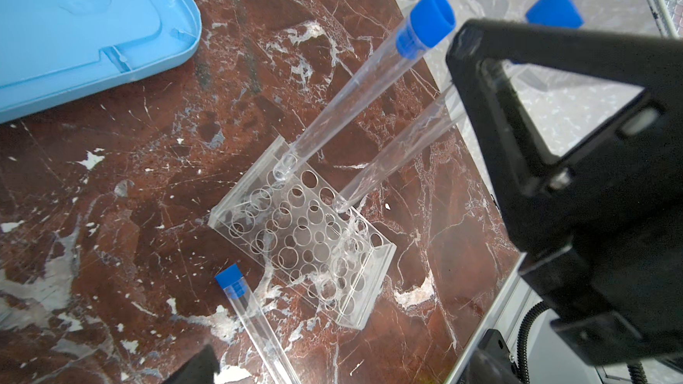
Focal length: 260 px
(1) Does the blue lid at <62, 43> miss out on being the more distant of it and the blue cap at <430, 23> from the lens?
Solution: no
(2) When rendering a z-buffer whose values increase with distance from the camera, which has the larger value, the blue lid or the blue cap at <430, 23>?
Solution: the blue lid
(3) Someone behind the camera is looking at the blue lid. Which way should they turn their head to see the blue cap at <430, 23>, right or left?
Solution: right
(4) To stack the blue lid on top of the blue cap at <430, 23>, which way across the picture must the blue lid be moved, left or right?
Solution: right
